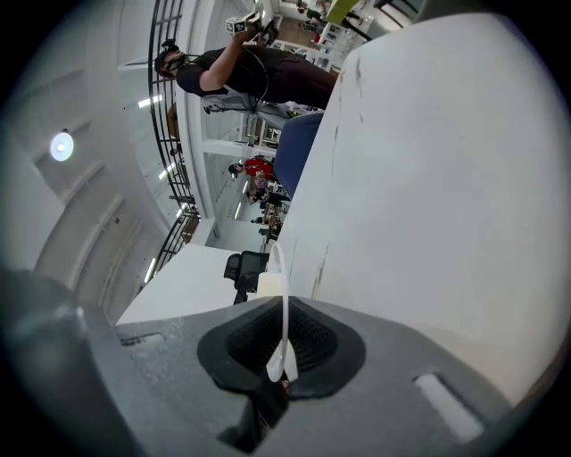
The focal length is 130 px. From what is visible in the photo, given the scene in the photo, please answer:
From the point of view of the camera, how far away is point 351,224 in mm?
106

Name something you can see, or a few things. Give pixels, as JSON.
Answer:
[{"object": "thin plate", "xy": [285, 308]}, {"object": "food", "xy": [270, 284]}]

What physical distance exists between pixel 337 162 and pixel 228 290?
1711 mm

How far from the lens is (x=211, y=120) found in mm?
2166

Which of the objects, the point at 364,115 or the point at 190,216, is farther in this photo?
the point at 190,216

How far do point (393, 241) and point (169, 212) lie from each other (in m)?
6.59

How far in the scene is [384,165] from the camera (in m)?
0.07

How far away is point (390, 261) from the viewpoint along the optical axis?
0.214ft

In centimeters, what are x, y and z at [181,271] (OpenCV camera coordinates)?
(-145.3, 58.4, 153.7)

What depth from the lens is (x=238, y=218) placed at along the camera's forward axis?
4.71m

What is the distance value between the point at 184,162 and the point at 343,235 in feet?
13.15

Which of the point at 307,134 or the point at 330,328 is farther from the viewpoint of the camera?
the point at 307,134

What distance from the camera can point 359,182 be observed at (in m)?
0.10

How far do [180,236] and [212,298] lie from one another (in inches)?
123.13

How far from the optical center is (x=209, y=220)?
3.69 meters

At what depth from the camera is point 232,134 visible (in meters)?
3.40

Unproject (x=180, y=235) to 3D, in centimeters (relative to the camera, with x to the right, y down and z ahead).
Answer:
(-315.8, 17.5, 339.9)

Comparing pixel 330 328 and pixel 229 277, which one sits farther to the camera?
pixel 229 277
